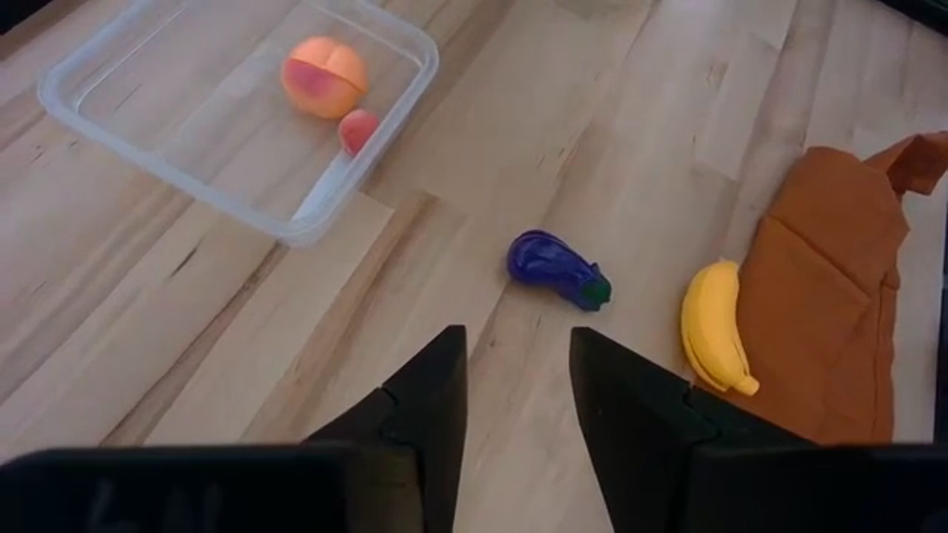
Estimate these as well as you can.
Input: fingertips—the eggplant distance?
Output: 20.8 cm from the fingertips.
